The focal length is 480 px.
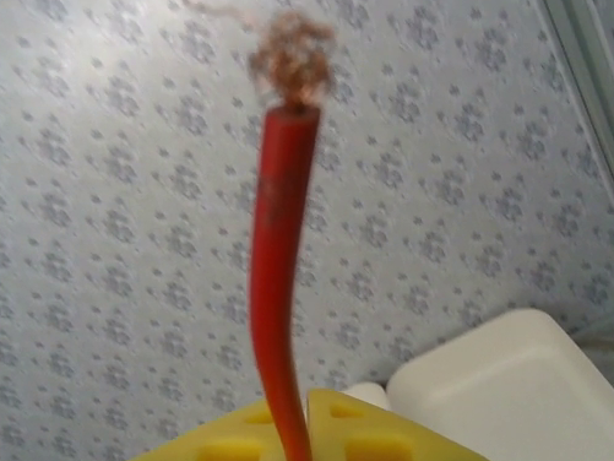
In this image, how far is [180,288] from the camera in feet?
2.25

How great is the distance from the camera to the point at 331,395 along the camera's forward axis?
88mm

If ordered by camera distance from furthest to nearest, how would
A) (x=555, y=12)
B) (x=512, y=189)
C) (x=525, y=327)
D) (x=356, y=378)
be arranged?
(x=356, y=378)
(x=525, y=327)
(x=512, y=189)
(x=555, y=12)

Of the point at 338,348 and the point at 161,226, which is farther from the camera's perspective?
the point at 338,348

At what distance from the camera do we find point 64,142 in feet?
1.97

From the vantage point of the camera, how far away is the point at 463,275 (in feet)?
2.26

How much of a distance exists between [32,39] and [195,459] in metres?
0.63

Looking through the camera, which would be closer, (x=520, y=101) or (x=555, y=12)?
(x=555, y=12)

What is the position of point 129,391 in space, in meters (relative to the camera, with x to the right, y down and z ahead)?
(-0.285, 0.259, 0.756)

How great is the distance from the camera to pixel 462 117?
602 mm

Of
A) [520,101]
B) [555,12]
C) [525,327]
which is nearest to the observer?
[555,12]

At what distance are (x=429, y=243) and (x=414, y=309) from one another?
0.352 feet

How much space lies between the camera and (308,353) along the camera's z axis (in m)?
0.73

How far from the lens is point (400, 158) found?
2.036 ft

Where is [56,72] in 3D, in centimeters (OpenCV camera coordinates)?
(-30.2, -19.0, 57.0)

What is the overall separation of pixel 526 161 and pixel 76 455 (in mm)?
852

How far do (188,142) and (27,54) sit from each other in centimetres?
21.2

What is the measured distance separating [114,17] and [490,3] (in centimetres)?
43.4

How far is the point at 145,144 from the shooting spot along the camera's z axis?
60.5 cm

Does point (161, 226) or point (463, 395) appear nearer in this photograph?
point (161, 226)

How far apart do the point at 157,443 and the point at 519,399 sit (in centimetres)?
57.8

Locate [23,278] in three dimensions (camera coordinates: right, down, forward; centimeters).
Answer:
(-40.7, 7.0, 67.4)

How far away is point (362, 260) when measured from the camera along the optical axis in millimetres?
676
